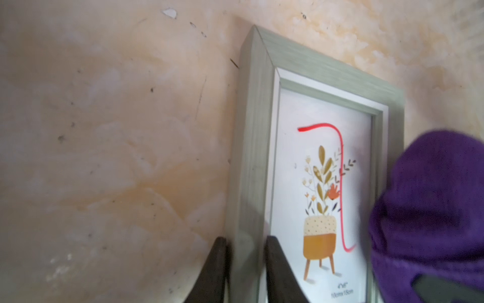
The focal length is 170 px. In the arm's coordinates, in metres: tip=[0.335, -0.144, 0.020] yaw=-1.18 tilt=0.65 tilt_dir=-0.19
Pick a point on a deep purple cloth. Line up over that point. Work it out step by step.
Deep purple cloth: at (427, 213)
Spot straight below the gripper: (242, 245)
Gap right in the image: about 0.109 m
Gap up in the image: about 0.013 m
Image right, in the arm's axes = (cos(yaw), sin(yaw)) = (cos(-1.18), sin(-1.18)) = (0.381, -0.925)
Image up, in the arm's axes = (-sin(yaw), cos(yaw)) = (0.925, 0.381)
Move = gap right * image right + gap up * image up = 0.109 * (0.381, -0.925) + 0.013 * (0.925, 0.381) = (0.054, -0.096) m
Target = tip + move = (0.335, -0.144) + (0.054, -0.096) = (0.389, -0.240) m
Length of the move = sqrt(0.054^2 + (-0.096)^2) = 0.110 m
Already lined up (within 0.02 m)? 0.110 >= 0.02, so no
